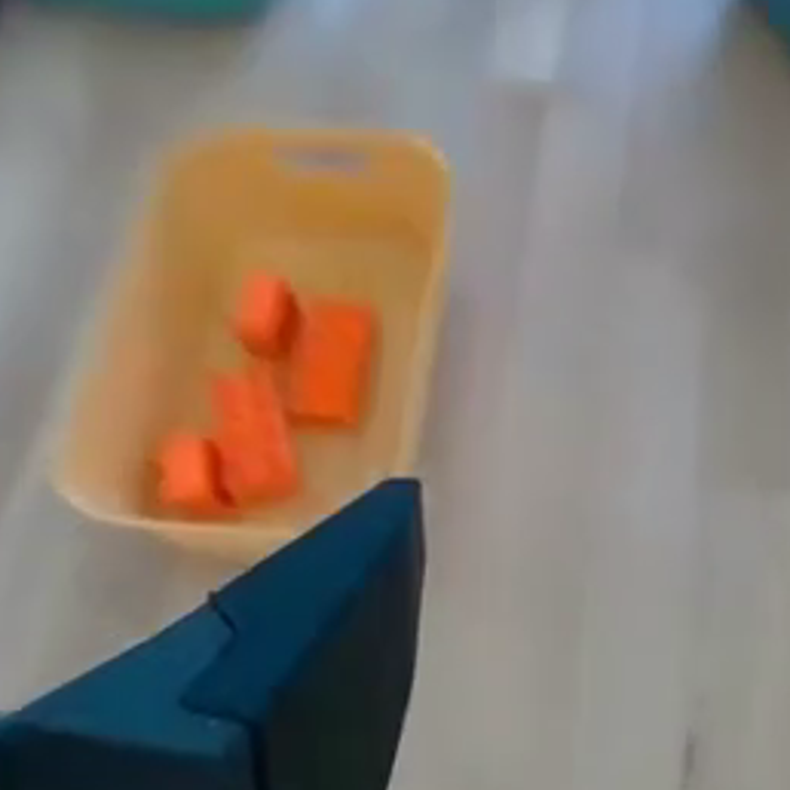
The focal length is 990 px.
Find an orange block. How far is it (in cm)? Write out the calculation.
Pixel: (338, 329)
Edges: (292, 358), (368, 367)
Size in the image = √((368 − 292)² + (367 − 358)²) = 77 px
Real size ≈ 3.8 cm
Depth = focal length × real size ÷ size in the image = 990 × 3.8 ÷ 77 = 48.9 cm
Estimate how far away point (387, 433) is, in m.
0.482
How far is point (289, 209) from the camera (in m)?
0.520
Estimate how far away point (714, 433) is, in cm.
48.2
